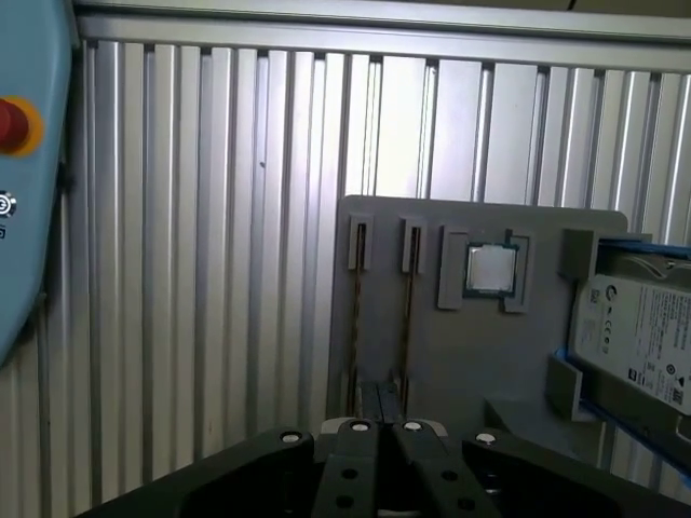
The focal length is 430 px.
What's the depth of the surface at column 326, row 288 in this frame?
A) 15.1 centimetres
B) 31.3 centimetres
Answer:
B
What depth does the camera see the surface at column 569, row 382 at?
A) 28.3 centimetres
B) 7.0 centimetres
C) 14.0 centimetres
D) 3.5 centimetres
Answer:
A
In this image, is the surface at column 566, row 412 over 10 centimetres away from the camera?
A) Yes
B) No
Answer:
A
Give the depth of the surface at column 75, row 66 relative to the camera.
A) 89.4 centimetres
B) 29.8 centimetres
C) 51.6 centimetres
Answer:
B
What's the distance from my viewpoint to the surface at column 168, row 311?
A) 18.7 centimetres
B) 53.4 centimetres
C) 31.6 centimetres
Answer:
C
Give me the range from the camera to the surface at column 624, row 220.
A) 42.4 centimetres
B) 30.2 centimetres
Answer:
B
